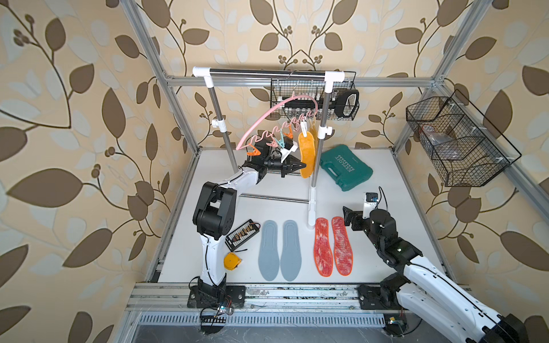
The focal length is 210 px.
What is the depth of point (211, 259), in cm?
60.2
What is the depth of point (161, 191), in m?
0.95
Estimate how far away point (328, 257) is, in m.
0.84
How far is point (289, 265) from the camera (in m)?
0.82
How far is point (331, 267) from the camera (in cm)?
81.9
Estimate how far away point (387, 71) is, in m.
0.91
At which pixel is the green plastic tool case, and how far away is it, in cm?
(340, 162), 109.9 cm
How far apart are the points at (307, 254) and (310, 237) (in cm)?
7.2
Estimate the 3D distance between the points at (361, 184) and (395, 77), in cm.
51.2
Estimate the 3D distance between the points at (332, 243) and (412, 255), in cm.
35.4
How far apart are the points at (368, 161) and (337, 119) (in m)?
0.38
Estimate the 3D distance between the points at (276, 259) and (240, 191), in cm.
37.0
